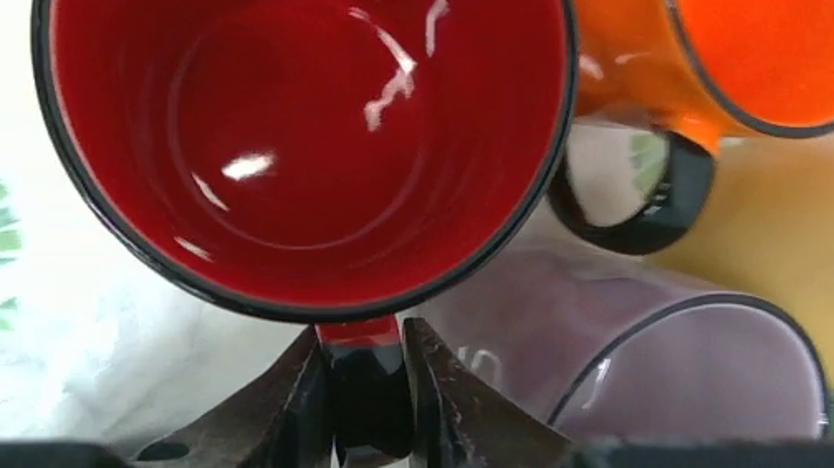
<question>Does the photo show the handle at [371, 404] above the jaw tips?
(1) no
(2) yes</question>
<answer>1</answer>
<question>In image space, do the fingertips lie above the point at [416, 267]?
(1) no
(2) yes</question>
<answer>1</answer>
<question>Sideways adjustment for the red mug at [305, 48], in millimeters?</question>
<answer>Left: 13 millimeters.</answer>
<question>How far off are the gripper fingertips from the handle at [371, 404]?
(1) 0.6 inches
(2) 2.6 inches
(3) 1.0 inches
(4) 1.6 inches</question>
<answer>3</answer>
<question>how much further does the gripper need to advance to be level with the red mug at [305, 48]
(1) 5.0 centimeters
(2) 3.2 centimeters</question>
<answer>1</answer>
